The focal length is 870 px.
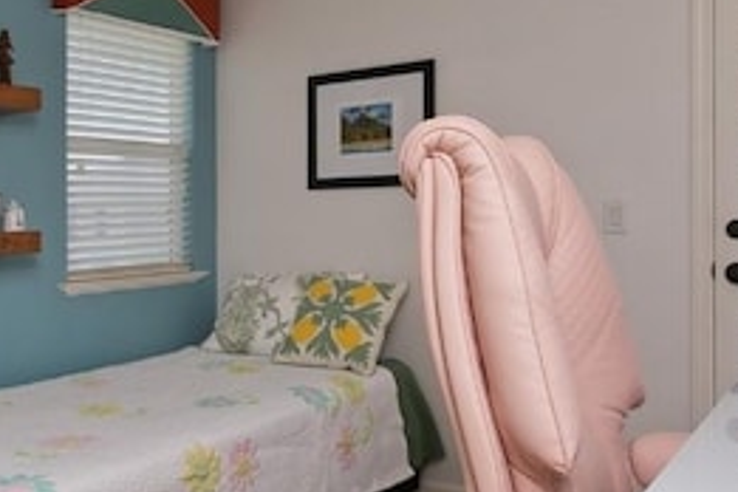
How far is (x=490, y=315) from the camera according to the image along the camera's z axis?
50.3 inches

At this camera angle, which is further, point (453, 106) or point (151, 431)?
point (453, 106)

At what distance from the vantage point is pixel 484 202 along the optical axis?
1.28 m

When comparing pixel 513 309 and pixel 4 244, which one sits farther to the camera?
pixel 4 244

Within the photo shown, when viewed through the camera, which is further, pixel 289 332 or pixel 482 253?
pixel 289 332

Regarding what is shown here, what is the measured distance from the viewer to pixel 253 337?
3.42 m

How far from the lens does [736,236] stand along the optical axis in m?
2.88

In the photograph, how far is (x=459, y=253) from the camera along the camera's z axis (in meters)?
1.29

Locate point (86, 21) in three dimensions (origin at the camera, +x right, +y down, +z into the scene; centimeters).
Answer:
(-112, -89, 329)

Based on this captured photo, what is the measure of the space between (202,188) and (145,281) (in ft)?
1.89

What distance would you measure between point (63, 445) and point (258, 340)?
4.33 feet

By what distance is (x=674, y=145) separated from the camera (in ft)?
9.76

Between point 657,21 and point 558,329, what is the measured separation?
2.00 meters

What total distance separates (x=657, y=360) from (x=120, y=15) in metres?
2.33

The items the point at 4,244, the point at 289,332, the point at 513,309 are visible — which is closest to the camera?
the point at 513,309

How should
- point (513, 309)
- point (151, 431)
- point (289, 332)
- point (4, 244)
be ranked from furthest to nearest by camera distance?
1. point (289, 332)
2. point (4, 244)
3. point (151, 431)
4. point (513, 309)

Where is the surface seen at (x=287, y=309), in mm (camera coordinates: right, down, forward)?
(-335, 247, 3428)

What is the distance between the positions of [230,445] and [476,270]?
132cm

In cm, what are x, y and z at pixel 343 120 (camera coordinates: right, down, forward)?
(-12, -52, 360)

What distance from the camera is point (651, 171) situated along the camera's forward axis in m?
3.02

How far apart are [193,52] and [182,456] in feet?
7.16

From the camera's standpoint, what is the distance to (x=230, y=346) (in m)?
3.48

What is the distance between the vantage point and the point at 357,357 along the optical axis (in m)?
3.20
